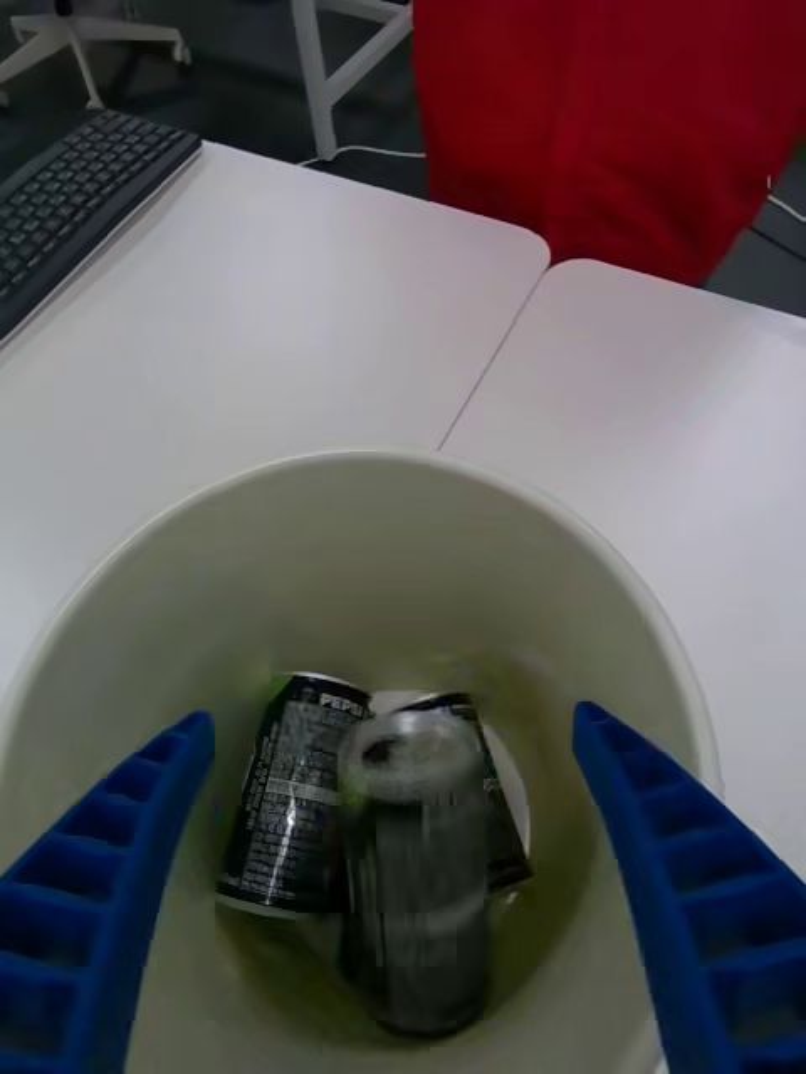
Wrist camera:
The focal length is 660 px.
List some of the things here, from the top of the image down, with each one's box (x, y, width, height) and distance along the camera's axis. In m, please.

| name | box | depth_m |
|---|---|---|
| red cloth | [415, 0, 391, 284] | 0.550 |
| white office chair | [0, 0, 191, 107] | 2.536 |
| black keyboard | [0, 112, 202, 227] | 0.670 |
| white bucket | [0, 453, 719, 621] | 0.284 |
| black soda can | [217, 673, 152, 243] | 0.282 |
| black soda can | [405, 691, 127, 200] | 0.309 |

